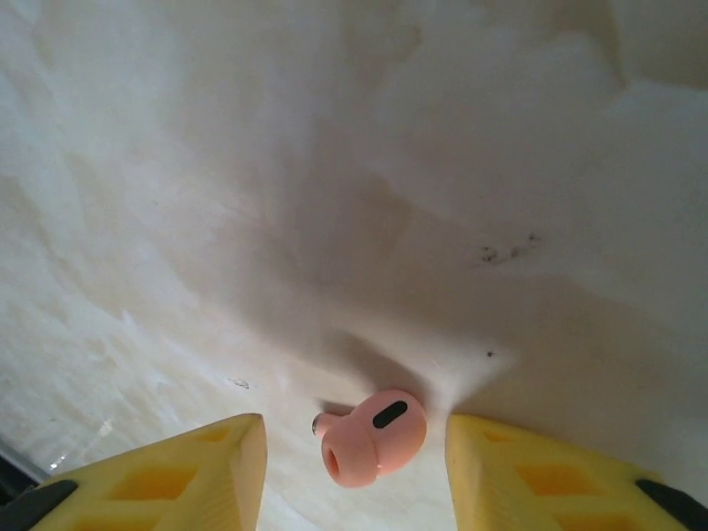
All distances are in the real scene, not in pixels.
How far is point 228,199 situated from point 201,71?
0.98 inches

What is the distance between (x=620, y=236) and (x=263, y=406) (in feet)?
0.319

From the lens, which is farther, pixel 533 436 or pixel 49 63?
pixel 49 63

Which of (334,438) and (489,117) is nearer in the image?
(489,117)

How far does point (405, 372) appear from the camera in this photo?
0.091 m

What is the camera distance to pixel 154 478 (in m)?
0.070

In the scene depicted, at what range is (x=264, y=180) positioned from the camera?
8.5 centimetres

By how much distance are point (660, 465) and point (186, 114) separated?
0.354ft

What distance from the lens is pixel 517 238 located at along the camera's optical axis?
67 mm

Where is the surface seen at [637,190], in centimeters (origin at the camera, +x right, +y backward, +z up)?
(3.7, -5.7, 1.0)

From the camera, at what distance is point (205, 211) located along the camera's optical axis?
96 millimetres

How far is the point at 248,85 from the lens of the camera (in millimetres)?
76

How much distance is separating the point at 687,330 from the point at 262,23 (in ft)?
0.261

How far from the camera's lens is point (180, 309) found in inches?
4.67

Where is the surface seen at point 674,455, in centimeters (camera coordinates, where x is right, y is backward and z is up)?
(5.3, -7.1, -3.1)

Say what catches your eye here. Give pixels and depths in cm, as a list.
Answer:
- earbud [374, 435]: 8.5 cm

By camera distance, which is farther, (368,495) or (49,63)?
(368,495)

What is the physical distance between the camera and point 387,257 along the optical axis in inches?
3.13
